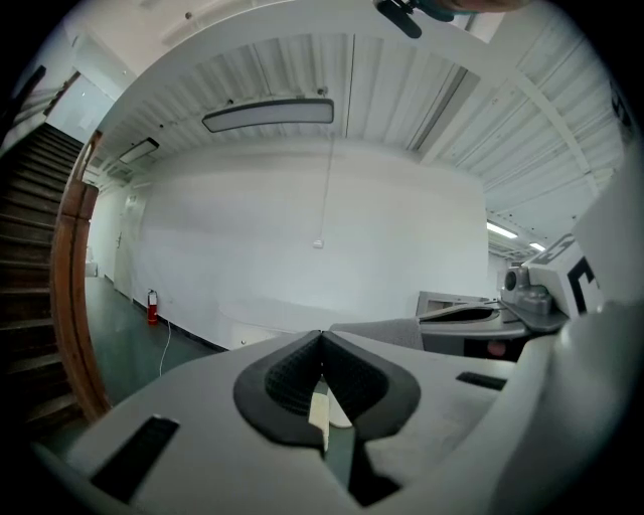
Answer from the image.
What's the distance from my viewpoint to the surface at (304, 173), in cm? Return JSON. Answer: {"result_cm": 143.7}
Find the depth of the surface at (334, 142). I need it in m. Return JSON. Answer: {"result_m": 1.459}
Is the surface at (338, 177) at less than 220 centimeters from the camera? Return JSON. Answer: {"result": true}
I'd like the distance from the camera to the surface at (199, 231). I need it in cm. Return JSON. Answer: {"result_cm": 144.3}
